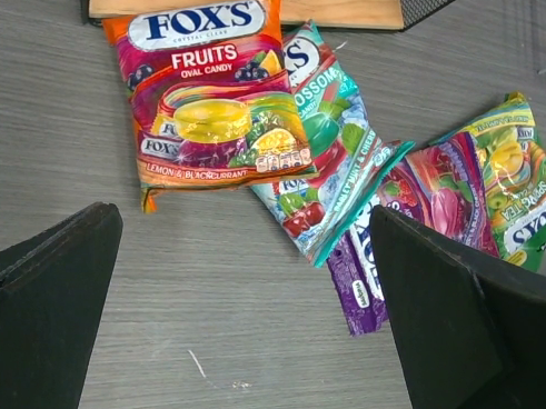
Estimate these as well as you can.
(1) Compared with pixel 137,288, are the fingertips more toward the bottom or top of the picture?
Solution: Top
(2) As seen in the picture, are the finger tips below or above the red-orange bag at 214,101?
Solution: Below
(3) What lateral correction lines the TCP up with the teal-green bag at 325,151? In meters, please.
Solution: right: 0.061
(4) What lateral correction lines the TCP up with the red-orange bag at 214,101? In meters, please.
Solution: left: 0.022
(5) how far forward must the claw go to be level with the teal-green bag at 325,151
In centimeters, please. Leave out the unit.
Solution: 14.3
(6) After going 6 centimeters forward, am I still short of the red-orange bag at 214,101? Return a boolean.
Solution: True
